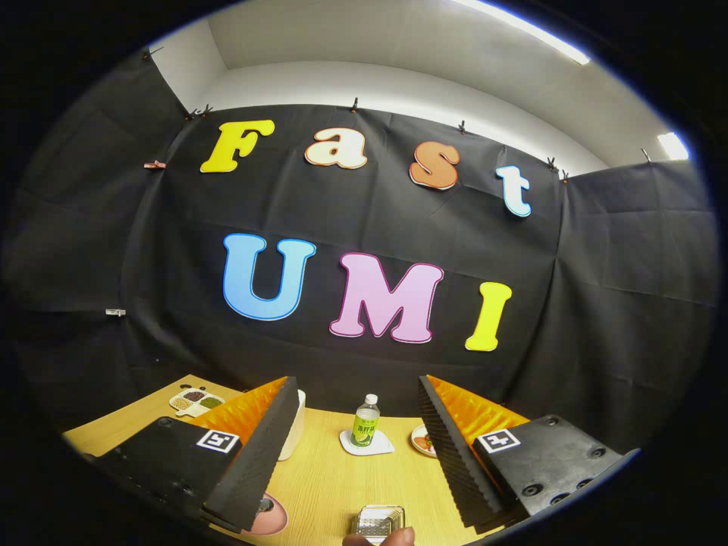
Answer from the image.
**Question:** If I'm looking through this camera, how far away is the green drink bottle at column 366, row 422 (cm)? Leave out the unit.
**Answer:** 50.0

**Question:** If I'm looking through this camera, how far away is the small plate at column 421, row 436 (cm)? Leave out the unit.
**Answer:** 56.6

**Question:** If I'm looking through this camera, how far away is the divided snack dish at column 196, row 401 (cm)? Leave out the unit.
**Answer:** 55.0

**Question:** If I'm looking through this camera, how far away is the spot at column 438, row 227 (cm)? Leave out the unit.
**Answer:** 83.5

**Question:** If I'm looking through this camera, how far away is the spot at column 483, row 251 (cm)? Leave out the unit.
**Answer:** 84.3

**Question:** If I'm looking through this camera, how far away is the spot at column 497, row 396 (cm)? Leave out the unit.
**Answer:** 84.0

